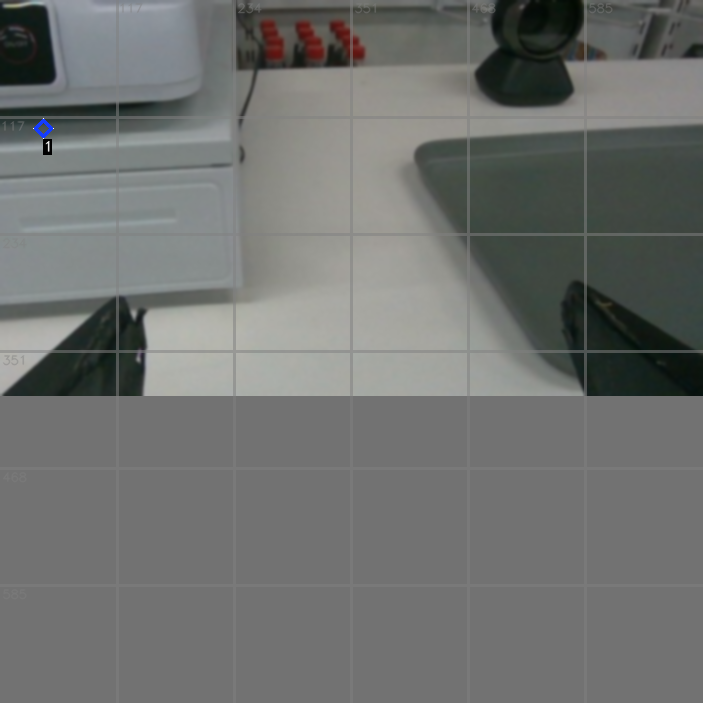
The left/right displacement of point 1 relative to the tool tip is 138 millimeters left.
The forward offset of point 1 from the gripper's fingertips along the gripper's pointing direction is 174 millimeters.
